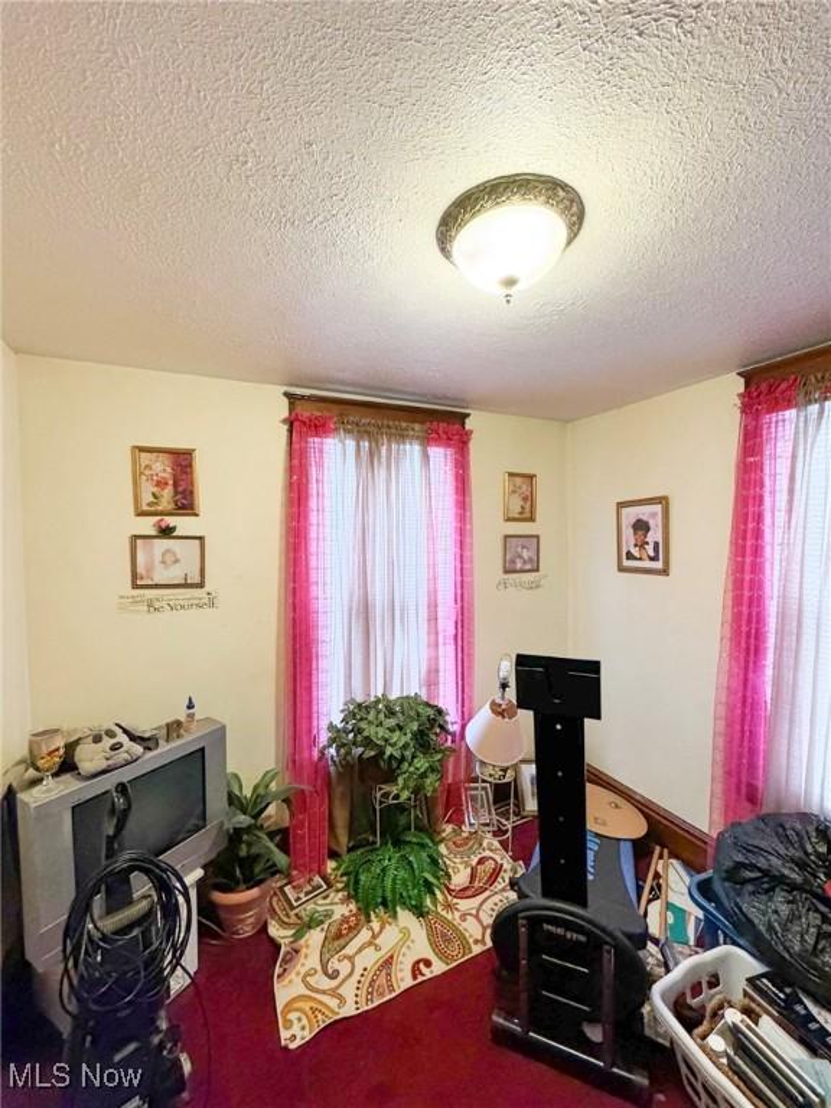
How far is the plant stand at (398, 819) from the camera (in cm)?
230.7
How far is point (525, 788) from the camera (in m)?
2.736
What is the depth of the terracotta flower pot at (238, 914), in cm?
188.0
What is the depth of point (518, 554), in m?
2.932
